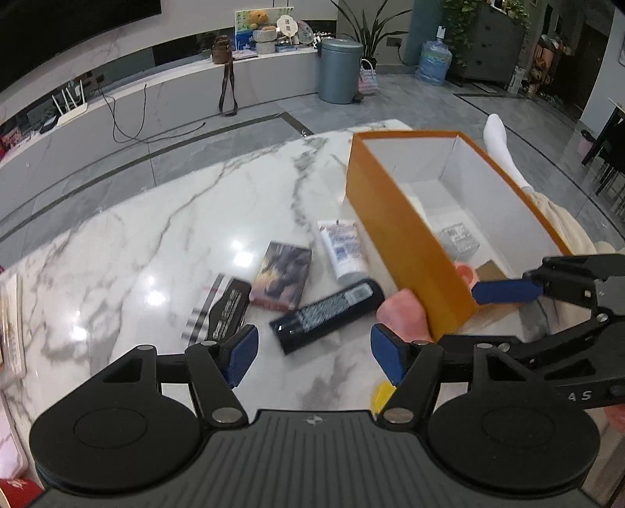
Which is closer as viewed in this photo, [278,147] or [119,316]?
[119,316]

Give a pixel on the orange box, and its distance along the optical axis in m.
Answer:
[406,242], 0.330 m

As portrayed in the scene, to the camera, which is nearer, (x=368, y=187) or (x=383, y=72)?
(x=368, y=187)

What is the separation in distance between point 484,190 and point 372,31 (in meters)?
1.917

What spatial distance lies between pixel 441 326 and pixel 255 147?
1.232 meters

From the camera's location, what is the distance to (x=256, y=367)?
0.305 meters

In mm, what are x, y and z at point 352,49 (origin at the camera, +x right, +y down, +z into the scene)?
(216, -1207, 1331)

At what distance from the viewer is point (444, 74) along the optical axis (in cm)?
204.5

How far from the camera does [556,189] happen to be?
4.336 ft

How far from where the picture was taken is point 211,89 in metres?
1.337

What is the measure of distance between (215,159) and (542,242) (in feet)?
4.133

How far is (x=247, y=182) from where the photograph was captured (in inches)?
19.21

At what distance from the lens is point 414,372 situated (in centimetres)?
7.9

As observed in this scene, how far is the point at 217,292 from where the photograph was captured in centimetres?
33.4

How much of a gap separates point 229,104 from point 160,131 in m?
0.427

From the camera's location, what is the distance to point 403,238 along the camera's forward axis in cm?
33.5

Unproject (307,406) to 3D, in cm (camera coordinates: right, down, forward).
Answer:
(-0.8, 15.3, 28.3)

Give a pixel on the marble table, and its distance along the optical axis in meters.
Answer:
[164,219], 0.430 meters

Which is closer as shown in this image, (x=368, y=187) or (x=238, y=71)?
(x=368, y=187)
